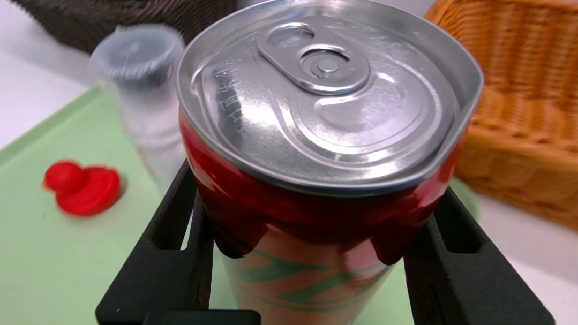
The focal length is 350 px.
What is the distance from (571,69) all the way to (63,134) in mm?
477

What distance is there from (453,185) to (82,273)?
0.279m

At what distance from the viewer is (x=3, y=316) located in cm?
21.7

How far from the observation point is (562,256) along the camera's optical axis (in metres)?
0.244

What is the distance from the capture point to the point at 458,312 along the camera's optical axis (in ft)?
0.233

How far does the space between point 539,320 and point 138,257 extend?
0.083 m

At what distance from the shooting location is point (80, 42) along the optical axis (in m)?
0.411

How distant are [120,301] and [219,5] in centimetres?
39.0

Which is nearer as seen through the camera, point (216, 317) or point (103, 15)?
point (216, 317)

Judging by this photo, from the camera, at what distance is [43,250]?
250 mm

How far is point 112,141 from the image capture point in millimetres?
328

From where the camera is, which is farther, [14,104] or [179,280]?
[14,104]

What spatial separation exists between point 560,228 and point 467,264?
0.238m

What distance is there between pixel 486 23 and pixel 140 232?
35.1 centimetres

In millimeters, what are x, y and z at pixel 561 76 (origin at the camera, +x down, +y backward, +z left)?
(-77, -319, -243)

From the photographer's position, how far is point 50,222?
0.266 meters

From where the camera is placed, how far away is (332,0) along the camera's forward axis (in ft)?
0.354

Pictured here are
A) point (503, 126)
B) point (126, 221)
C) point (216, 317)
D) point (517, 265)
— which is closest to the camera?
point (216, 317)

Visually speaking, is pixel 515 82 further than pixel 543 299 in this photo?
Yes

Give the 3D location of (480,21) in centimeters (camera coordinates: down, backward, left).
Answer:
(-13.0, -32.5, -17.5)

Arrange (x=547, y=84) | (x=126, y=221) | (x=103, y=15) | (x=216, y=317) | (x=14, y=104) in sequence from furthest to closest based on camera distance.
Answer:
1. (x=14, y=104)
2. (x=547, y=84)
3. (x=103, y=15)
4. (x=126, y=221)
5. (x=216, y=317)

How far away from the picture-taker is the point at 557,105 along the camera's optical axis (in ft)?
1.084

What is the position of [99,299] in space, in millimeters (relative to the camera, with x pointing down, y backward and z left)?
(91, -224, 126)
